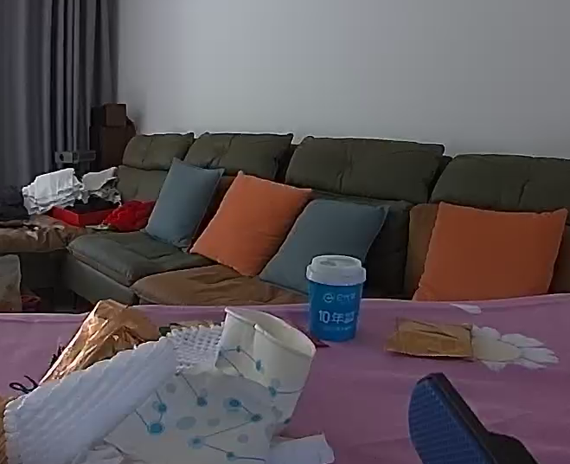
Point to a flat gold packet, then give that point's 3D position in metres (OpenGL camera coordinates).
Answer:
(434, 338), at (0.148, -0.101, -0.496)

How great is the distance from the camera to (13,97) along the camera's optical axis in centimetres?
345.5

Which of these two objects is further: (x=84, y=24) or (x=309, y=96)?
(x=84, y=24)

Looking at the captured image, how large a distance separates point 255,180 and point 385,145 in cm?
54.9

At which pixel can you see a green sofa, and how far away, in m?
(361, 193), 1.955 m

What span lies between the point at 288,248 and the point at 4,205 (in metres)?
1.885

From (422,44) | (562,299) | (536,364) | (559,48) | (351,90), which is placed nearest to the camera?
(536,364)

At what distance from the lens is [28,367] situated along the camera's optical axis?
0.403 m

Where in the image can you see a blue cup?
(335, 301)

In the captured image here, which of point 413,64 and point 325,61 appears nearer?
point 413,64

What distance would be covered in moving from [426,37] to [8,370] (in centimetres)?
196.7

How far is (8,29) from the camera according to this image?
3.325 metres

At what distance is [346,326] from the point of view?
518 millimetres

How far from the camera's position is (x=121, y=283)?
201.0cm

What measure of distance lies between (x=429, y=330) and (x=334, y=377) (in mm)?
131

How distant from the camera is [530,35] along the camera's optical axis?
5.362 feet

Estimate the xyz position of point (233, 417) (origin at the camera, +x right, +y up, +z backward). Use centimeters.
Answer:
(-2.7, -10.3, -28.3)

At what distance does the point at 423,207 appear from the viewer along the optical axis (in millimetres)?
1701

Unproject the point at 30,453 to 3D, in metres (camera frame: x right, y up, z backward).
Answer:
(-0.127, -0.116, -0.234)

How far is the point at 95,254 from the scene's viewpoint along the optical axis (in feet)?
7.254
